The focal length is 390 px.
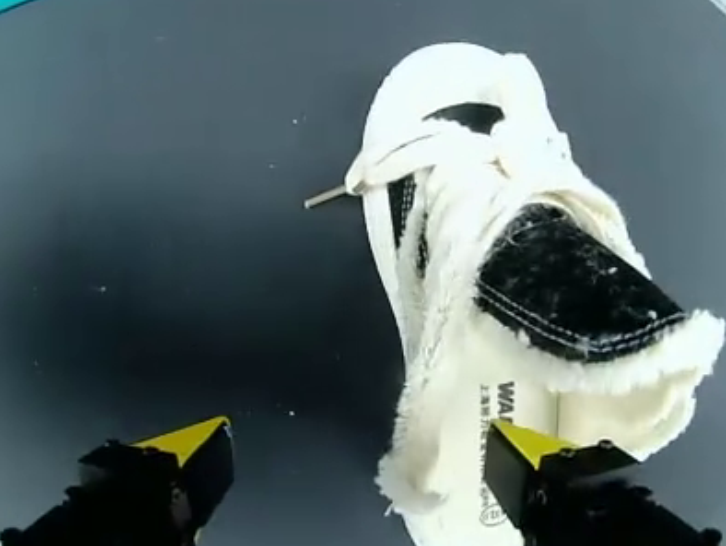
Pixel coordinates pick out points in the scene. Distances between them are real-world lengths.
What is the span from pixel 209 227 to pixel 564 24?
26.1 centimetres

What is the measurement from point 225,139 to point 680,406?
22.0cm

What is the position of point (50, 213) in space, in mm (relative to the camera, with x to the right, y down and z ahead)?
(-185, -38, 174)

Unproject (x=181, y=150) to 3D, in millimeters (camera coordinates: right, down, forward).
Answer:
(-94, -65, 181)

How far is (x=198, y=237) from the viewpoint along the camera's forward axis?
17.9cm

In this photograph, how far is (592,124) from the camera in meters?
0.196

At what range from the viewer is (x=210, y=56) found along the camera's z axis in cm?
18.6

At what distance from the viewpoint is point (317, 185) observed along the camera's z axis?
0.602 feet

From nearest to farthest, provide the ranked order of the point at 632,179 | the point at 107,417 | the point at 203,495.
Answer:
the point at 203,495 → the point at 107,417 → the point at 632,179

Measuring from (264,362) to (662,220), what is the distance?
0.252 m

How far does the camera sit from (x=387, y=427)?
0.178 metres

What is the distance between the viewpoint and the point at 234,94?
0.185 meters

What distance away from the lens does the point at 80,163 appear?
17.7 cm

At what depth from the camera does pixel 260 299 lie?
0.585 feet

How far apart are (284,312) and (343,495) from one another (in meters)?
0.098

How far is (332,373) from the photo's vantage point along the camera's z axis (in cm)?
17.8

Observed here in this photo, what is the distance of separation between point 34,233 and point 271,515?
0.215 metres

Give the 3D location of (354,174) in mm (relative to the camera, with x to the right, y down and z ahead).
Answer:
(-4, -44, 171)

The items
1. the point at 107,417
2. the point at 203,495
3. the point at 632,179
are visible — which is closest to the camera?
the point at 203,495

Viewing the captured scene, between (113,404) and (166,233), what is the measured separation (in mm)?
98

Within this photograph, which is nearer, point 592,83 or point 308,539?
point 308,539

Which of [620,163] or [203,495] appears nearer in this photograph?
[203,495]
